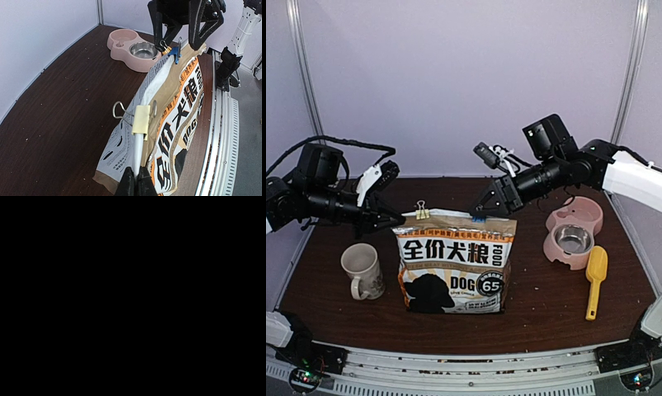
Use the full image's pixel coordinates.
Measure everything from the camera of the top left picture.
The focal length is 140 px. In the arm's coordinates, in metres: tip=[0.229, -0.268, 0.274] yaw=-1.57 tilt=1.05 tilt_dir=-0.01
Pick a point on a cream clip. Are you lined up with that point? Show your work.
Cream clip: pixel (141, 119)
Spot straight below the gripper: (133, 184)
Gap right in the picture ≈ 0.003 m
Gap up in the picture ≈ 0.038 m
Picture right, in the arm's axes = (cos(yaw), sin(yaw)) = (cos(-1.57), sin(-1.57)) = (0.001, -1.000)
Picture up, in the arm's axes = (-sin(yaw), cos(yaw)) = (1.000, 0.001)
Move = gap right × picture right + gap up × picture up = 0.003 × (0.001, -1.000) + 0.038 × (1.000, 0.001) = (0.038, -0.003) m
New position = tip + move = (0.229, -0.268) + (0.038, -0.003) = (0.267, -0.271) m
Length of the move = √(0.038² + (-0.003)²) = 0.038 m
Lined up (within 0.02 m)? 0.038 ≥ 0.02, so no
